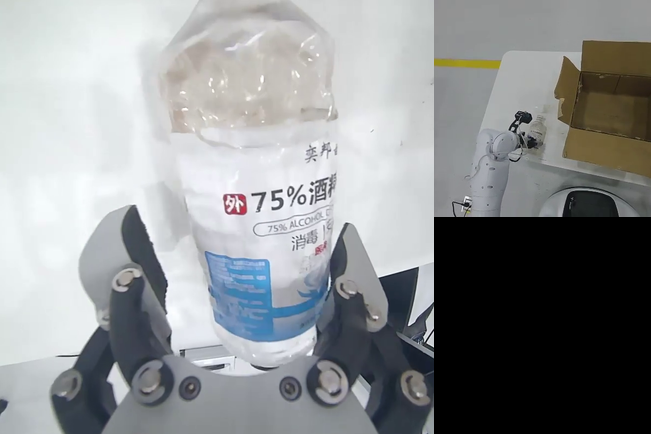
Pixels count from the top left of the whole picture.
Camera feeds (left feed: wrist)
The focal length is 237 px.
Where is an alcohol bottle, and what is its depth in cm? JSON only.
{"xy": [253, 155], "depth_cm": 6.6}
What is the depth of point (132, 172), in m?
0.12
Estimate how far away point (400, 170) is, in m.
0.15
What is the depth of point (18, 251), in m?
0.13
